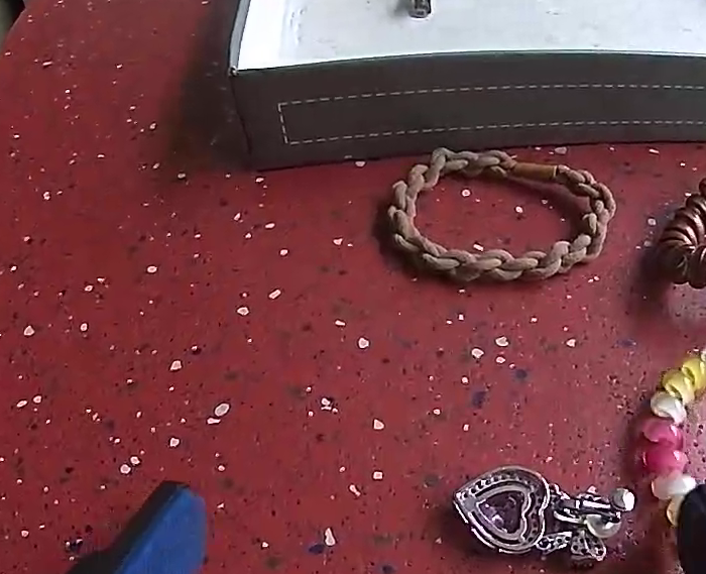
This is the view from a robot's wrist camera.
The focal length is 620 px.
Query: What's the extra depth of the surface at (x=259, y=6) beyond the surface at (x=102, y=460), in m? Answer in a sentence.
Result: That's about 0.070 m.
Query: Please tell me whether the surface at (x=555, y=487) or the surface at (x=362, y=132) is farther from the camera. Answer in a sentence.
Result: The farther one is the surface at (x=362, y=132).
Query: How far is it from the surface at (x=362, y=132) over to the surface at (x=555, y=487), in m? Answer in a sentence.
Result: They're about 0.114 m apart.
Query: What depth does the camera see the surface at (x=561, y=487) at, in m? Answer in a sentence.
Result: I'd say 0.117 m.
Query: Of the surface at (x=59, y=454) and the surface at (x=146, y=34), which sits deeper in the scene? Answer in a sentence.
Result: It's the surface at (x=146, y=34).
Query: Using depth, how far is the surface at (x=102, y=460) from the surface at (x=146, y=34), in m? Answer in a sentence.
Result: That's roughly 0.211 m.
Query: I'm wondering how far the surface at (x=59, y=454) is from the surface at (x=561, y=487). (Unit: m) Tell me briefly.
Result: Straight line: 0.120 m.
